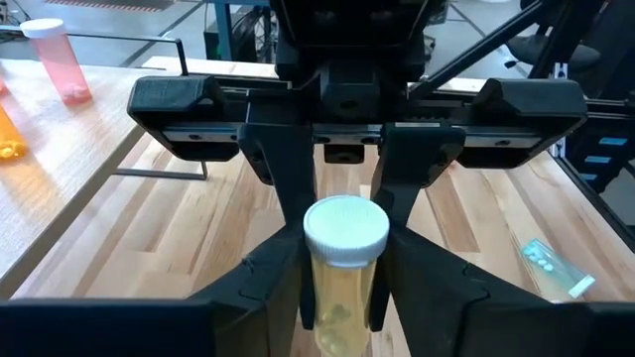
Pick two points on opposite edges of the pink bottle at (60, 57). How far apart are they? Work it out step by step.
True size ≈ 2.5 cm
Opposite edges: (45, 67), (73, 51)
Size in pixels = √((73 − 45)² + (67 − 51)²) = 32 px
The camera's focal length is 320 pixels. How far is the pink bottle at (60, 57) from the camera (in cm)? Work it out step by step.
Distance from the camera = focal length × true size ÷ size in pixels = 320 × 2.5 ÷ 32 = 25.0 cm
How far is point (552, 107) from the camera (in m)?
0.126
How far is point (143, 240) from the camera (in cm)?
34.7
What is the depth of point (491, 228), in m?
0.386
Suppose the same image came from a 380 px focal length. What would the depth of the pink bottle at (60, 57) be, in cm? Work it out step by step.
Distance from the camera = focal length × true size ÷ size in pixels = 380 × 2.5 ÷ 32 = 29.7 cm
